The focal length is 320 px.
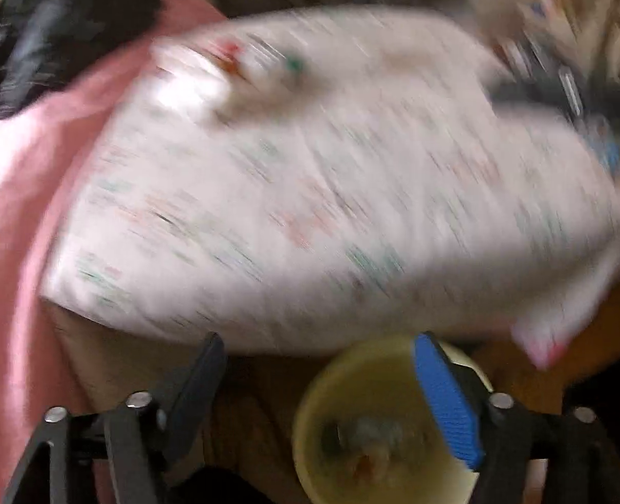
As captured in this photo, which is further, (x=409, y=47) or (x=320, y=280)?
(x=409, y=47)

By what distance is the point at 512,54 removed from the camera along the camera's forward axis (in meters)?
0.712

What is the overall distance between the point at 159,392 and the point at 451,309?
8.72 inches

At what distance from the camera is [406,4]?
111.0 centimetres

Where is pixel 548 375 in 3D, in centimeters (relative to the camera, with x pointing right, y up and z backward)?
(49.8, -25.9, -48.2)

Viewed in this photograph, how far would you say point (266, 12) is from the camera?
3.906 ft

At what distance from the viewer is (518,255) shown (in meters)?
0.182

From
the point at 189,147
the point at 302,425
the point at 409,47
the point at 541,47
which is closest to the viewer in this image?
the point at 189,147

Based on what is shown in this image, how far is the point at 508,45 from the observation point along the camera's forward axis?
719mm

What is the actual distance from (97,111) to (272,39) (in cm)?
26.0

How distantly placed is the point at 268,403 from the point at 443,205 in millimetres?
415

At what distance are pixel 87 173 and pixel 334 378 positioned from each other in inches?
12.81

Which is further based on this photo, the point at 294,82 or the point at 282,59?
the point at 294,82

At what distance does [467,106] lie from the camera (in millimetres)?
257

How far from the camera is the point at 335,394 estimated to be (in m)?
0.342

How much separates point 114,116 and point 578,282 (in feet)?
1.827

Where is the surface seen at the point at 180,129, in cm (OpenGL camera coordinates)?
(-12.2, 11.6, -26.4)

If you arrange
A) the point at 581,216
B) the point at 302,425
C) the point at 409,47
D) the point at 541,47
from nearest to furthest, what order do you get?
the point at 581,216 → the point at 302,425 → the point at 409,47 → the point at 541,47

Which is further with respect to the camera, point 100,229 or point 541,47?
point 541,47

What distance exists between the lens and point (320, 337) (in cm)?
23.4

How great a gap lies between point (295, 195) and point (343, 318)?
0.288 ft

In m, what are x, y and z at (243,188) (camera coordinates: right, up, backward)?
(-0.046, 0.044, -0.212)

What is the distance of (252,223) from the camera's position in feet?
0.634
